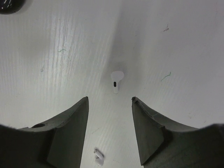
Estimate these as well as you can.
The forward offset of the white stemmed earbud at (116, 81) from the gripper's fingertips along the tool axis is 0.033 meters.
For the fingers to line up with the white stemmed earbud at (116, 81), the hand should shift 0.008 meters to the right.
